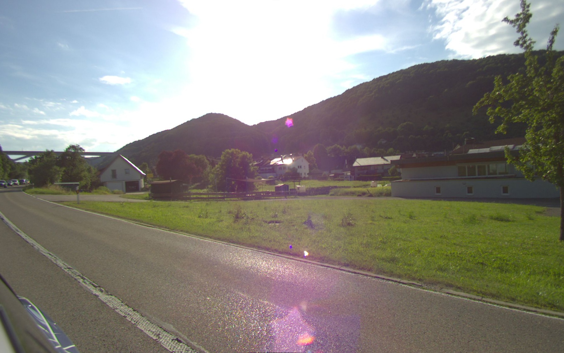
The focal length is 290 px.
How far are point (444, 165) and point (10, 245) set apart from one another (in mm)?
39362

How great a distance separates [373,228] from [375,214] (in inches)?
266

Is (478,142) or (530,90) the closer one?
(530,90)

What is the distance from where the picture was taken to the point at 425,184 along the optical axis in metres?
35.0

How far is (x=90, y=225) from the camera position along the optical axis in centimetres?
971

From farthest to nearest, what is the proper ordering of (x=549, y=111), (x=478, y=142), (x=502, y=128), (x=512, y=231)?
(x=478, y=142)
(x=512, y=231)
(x=549, y=111)
(x=502, y=128)

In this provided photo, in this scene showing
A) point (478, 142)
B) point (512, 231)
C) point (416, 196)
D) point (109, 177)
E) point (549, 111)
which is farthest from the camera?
point (109, 177)

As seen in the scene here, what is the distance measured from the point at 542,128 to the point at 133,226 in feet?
42.8

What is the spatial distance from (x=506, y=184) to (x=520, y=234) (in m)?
25.7

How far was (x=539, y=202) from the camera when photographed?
83.5 feet

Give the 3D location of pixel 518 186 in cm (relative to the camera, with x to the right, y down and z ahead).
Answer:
(2382, 107, 2896)

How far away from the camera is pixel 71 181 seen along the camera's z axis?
52701 millimetres

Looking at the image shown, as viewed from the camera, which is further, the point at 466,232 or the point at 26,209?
the point at 26,209

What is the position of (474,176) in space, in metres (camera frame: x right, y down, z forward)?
(21.91, 0.06, 32.67)

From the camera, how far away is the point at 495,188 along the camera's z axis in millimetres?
30295

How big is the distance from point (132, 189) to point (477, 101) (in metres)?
63.7

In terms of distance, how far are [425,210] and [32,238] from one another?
65.7 feet

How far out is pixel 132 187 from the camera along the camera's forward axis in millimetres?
61194

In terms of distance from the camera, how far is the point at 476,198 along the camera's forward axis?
3098 centimetres

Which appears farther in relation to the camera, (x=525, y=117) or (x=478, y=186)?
(x=478, y=186)

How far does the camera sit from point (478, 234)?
9.38 m

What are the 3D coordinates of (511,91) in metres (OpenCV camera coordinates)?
(6.68, -2.34, 8.36)

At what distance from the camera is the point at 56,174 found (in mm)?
46258
